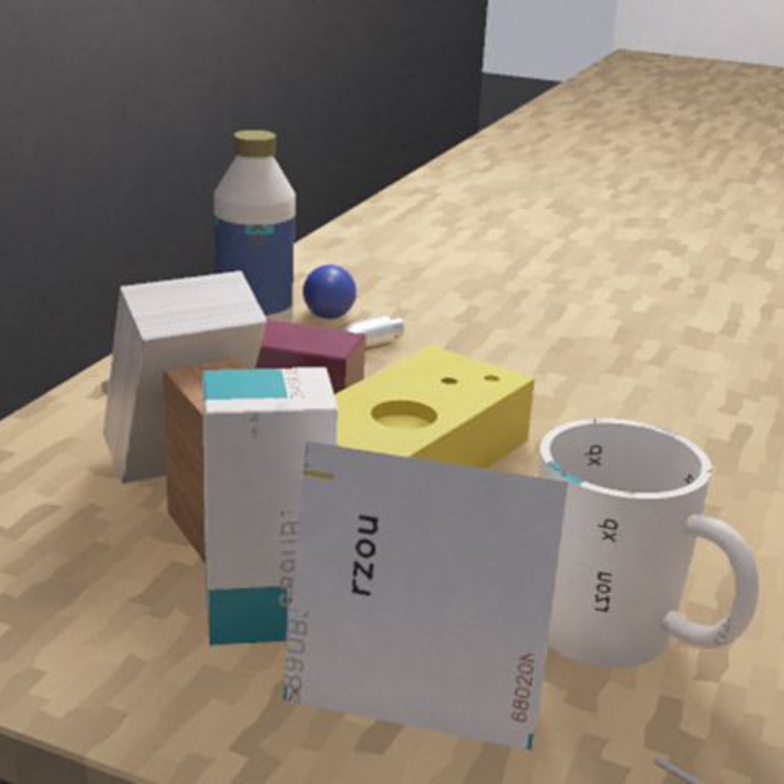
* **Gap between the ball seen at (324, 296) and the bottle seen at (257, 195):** 0.8 cm
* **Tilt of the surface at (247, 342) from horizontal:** 66 degrees
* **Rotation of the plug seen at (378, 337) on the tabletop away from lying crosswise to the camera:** 36 degrees
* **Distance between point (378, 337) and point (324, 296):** 6.4 cm
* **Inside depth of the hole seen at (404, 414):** 1.0 cm
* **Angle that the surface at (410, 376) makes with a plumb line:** 90 degrees
